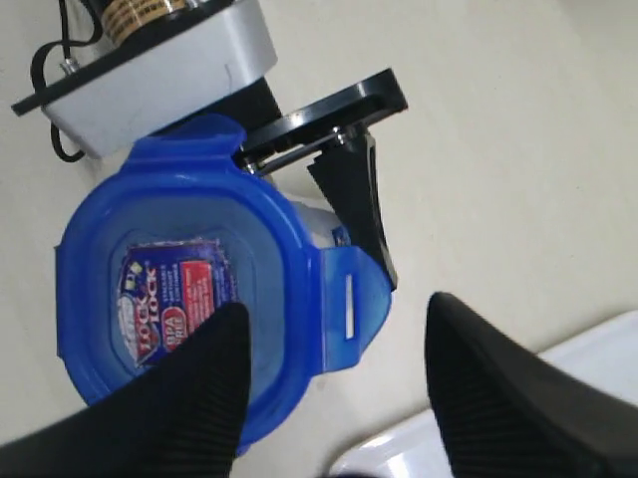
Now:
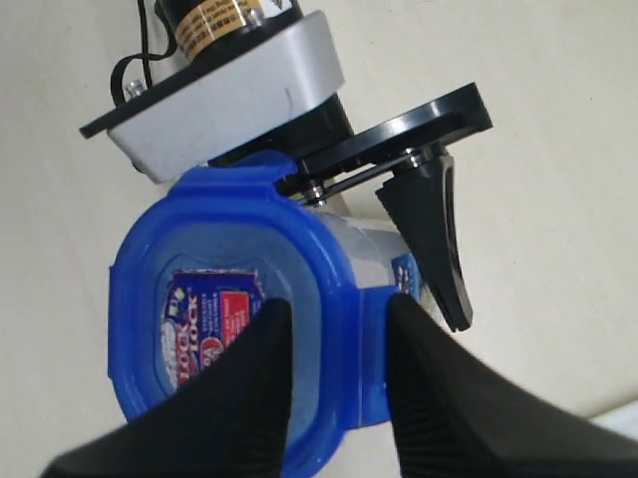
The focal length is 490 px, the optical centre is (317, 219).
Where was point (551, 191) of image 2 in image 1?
[458, 170]
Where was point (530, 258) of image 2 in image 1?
[442, 230]
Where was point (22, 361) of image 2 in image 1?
out of view
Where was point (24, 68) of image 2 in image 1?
out of view
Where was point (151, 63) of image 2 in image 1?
[73, 49]
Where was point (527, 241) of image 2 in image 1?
[439, 215]
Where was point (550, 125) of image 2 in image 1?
[455, 112]
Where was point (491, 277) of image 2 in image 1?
[410, 248]
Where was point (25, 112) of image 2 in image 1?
out of view
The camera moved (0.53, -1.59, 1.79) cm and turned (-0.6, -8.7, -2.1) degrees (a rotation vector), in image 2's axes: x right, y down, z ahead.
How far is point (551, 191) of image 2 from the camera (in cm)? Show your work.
Same point in image 1: (458, 170)
Lens distortion: small
With the camera's turn undone = (458, 170) rotated by (0.6, 8.7, 2.1) degrees = (545, 169)
Shift in y = 169 - 191 = -22 px
Pixels from centre = 169 - 219 = -50 px
Depth = (focal length · move down - pixels from centre · move ahead) / shift = (490 · (-1.59) - (-50) · 1.79) / (-22) = (-779.1 - (-89.5)) / (-22) = -689.6 / (-22) = 31.3 cm
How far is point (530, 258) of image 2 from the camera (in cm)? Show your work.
Same point in image 1: (442, 230)
Lens distortion: small
With the camera's turn undone = (442, 230) rotated by (0.6, 8.7, 2.1) degrees = (525, 232)
Shift in y = 232 - 258 = -26 px
Pixels from centre = 232 - 219 = 13 px
Depth = (focal length · move down - pixels from centre · move ahead) / shift = (490 · (-1.59) - 13 · 1.79) / (-26) = (-779.1 - 23.27) / (-26) = -802.37 / (-26) = 30.9 cm
